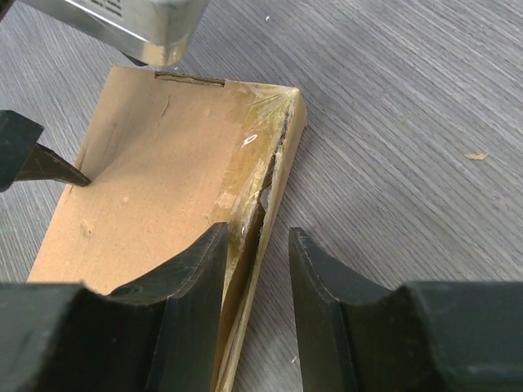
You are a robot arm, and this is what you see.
Operator: How far is the box at pixel (184, 153) from the end of the gripper fingers in cm? Leave out the unit.
Robot: 6.2
